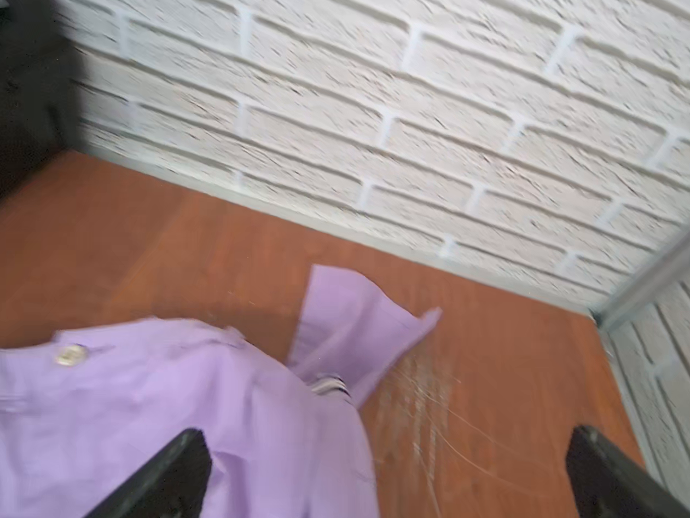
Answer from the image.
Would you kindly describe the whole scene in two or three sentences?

A light purple garment with a button is bunched up on a scuffed, reddish-brown surface. Behind it is a white wall with a brick pattern, and a dark object stands in the upper left corner. Two dark gripper fingers reach in from the bottom of the picture.

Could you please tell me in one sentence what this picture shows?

A light purple piece of clothing lies on a brown surface in front of a white brick-patterned wall, with dark gripper fingers at the bottom of the view.

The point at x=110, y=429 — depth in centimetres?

Approximately 26.8cm.

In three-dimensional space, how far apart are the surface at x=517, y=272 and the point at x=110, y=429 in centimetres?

Close to 48.8cm.

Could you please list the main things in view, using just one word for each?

Garment, surface, wall, gripper

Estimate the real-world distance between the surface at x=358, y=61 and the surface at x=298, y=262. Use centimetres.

The distance is about 22.4cm.

